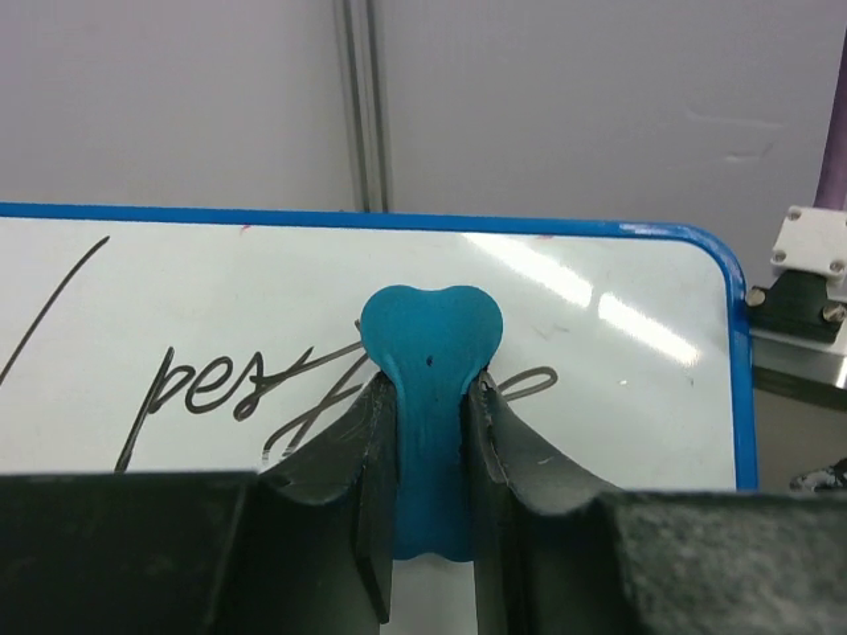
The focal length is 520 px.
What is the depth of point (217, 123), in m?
0.40
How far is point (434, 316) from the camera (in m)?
0.13
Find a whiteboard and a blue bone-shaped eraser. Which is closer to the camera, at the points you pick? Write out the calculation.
Whiteboard: at (625, 311), depth ≈ 16.6 cm
Blue bone-shaped eraser: at (430, 340), depth ≈ 12.7 cm
Depths: 12.7 < 16.6
Closer to the camera: blue bone-shaped eraser
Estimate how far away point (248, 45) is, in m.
0.40
